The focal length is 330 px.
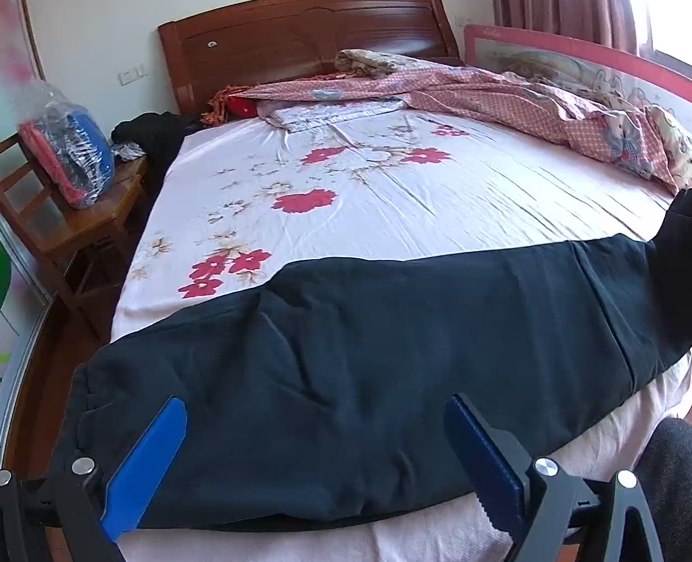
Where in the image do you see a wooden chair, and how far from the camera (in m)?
[60,211], 0.909 m

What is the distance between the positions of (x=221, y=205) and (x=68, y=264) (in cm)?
128.9

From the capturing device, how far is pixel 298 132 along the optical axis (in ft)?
2.961

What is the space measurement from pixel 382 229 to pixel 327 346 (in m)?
0.222

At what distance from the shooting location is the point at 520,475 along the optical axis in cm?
6.4

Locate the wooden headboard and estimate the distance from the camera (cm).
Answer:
(302, 33), 147.9 cm

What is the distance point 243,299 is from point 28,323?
1.292 meters

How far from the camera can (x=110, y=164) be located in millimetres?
979

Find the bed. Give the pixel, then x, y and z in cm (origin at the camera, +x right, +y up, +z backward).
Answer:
(421, 206), at (11.4, 11.3, -48.3)

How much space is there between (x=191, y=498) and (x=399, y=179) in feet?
1.795

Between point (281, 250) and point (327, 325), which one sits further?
point (281, 250)

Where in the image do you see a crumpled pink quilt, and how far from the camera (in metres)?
(529,103), 0.745 metres

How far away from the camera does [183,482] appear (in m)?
0.171

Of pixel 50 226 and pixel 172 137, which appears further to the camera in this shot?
pixel 172 137

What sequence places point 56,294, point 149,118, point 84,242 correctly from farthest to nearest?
1. point 149,118
2. point 56,294
3. point 84,242

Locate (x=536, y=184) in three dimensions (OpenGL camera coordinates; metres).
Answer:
(0.358, 0.184, -0.528)

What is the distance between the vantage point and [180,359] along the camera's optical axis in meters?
0.264

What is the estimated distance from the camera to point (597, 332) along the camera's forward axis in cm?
25.6

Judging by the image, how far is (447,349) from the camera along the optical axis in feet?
0.866

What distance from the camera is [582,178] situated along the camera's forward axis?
55.2cm

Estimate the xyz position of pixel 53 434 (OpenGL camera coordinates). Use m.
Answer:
(-0.968, -0.494, -0.689)
